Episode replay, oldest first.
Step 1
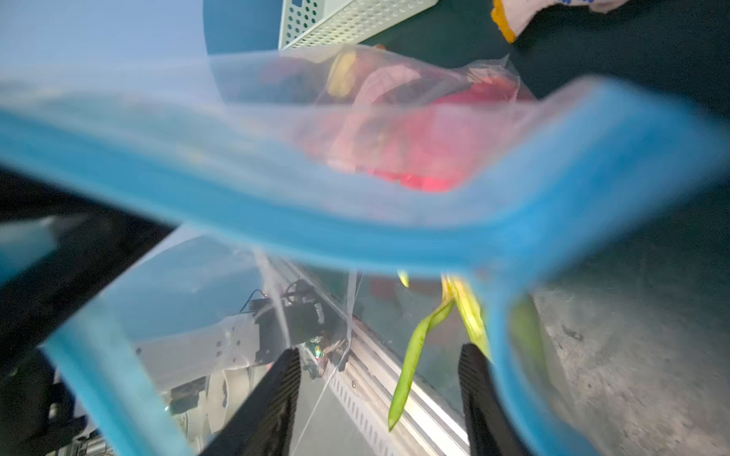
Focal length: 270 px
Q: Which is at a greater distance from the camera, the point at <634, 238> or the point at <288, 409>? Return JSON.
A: {"estimate": "point at <634, 238>"}
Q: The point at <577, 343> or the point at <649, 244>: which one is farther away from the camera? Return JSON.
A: {"estimate": "point at <577, 343>"}
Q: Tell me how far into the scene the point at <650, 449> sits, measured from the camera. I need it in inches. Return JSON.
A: {"estimate_in": 7.0}
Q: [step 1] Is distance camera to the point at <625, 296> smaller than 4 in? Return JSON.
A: {"estimate": false}
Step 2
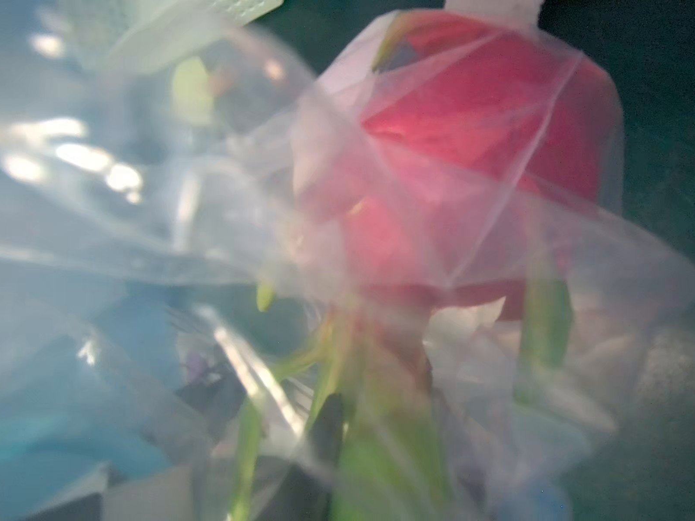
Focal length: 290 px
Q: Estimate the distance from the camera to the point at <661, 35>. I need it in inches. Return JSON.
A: {"estimate_in": 5.0}
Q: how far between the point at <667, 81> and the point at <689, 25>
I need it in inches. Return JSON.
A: {"estimate_in": 0.9}
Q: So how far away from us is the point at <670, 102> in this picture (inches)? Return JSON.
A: {"estimate_in": 5.1}
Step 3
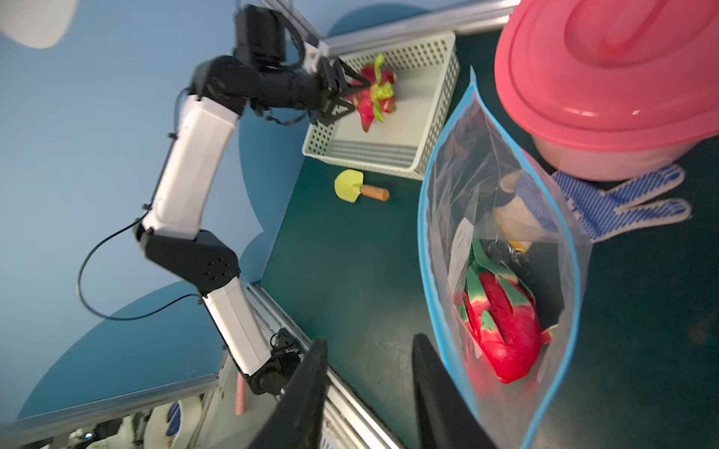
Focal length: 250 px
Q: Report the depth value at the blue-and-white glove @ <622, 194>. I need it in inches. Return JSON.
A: {"estimate_in": 12.6}
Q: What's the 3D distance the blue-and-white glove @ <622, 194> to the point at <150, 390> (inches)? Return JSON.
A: {"estimate_in": 41.6}
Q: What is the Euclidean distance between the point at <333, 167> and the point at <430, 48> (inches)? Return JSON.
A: {"estimate_in": 13.5}
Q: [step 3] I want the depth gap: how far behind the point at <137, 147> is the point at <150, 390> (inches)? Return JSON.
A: {"estimate_in": 4.9}
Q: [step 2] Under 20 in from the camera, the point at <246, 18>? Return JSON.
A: {"estimate": true}
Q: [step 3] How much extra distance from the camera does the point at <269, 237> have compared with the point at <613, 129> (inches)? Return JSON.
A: {"estimate_in": 23.5}
